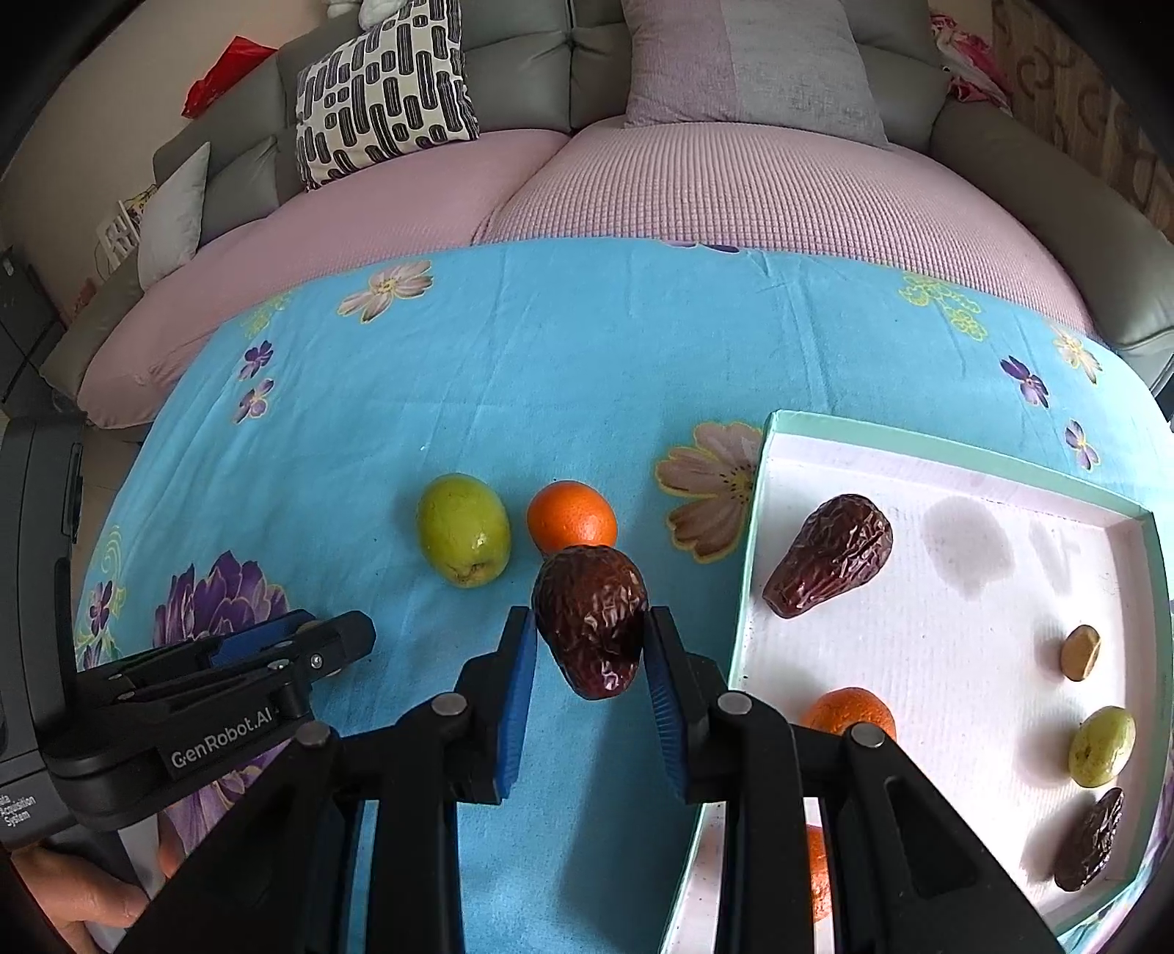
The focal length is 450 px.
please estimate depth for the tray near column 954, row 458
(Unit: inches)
approximately 6.0 in
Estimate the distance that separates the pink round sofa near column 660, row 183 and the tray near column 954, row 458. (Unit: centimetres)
approximately 37.2 cm
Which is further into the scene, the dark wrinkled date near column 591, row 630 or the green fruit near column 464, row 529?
the green fruit
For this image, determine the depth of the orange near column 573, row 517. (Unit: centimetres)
approximately 16.6 cm
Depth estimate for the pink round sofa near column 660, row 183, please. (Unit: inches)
approximately 14.1 in
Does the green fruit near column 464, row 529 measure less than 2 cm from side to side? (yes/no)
no
